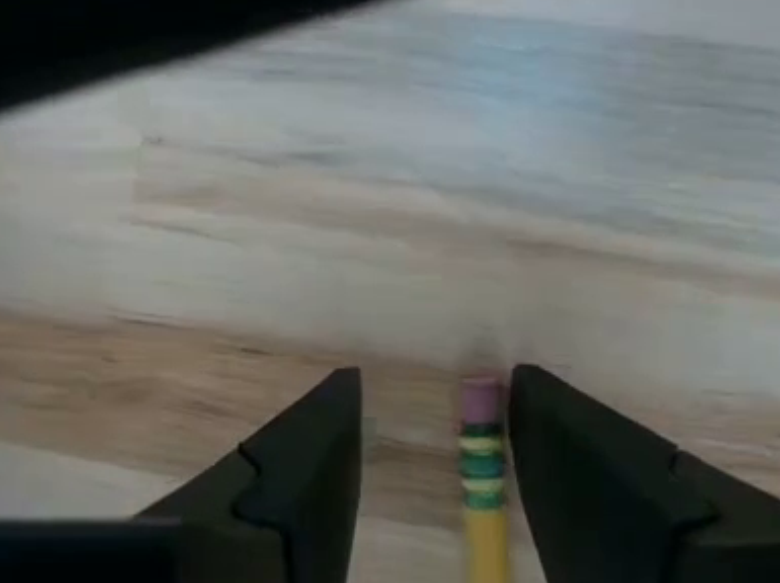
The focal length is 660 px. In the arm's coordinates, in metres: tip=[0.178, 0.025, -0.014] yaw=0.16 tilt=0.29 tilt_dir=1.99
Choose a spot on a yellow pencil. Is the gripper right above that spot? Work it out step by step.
Yellow pencil: pixel (483, 409)
Where the gripper would land: (442, 395)
Gap right in the picture ≈ 0.007 m
Gap up in the picture ≈ -0.002 m
Picture right, in the arm's axes = (cos(yaw), sin(yaw)) = (cos(0.16), sin(0.16)) = (0.987, 0.159)
Picture up, in the arm's axes = (-sin(yaw), cos(yaw)) = (-0.159, 0.987)
Move = gap right * picture right + gap up * picture up = 0.007 * (0.987, 0.159) + (-0.002) * (-0.159, 0.987) = (0.007, -0.001) m
Target = tip + move = (0.178, 0.025) + (0.007, -0.001) = (0.185, 0.024) m
Length of the move = sqrt(0.007^2 + (-0.001)^2) = 0.007 m
Lined up (within 0.02 m)? 0.007 < 0.02, so yes
